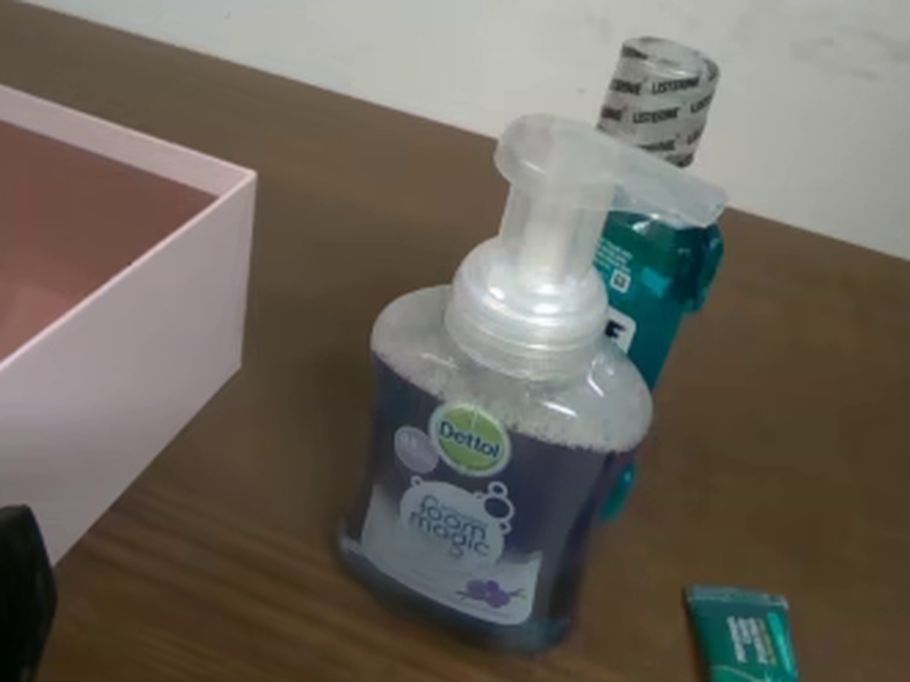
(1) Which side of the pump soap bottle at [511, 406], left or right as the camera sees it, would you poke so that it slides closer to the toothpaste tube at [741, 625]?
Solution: left
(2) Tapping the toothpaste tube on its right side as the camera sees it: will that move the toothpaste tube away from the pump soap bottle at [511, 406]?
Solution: no
